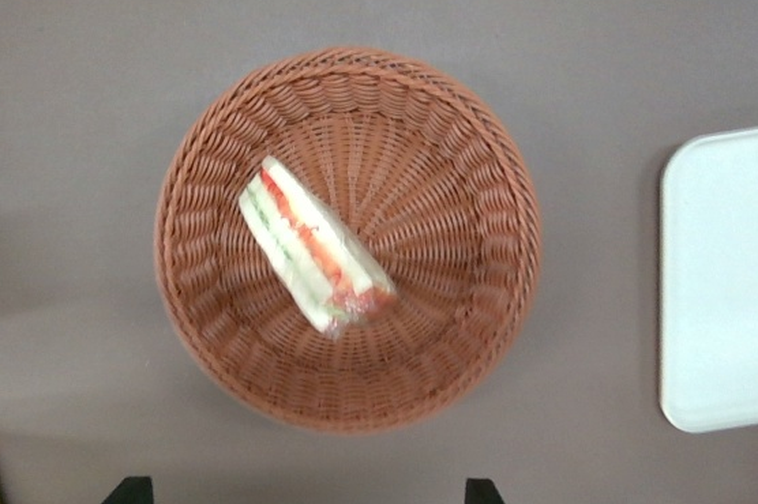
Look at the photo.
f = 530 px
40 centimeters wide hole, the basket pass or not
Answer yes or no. yes
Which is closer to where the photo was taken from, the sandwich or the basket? the sandwich
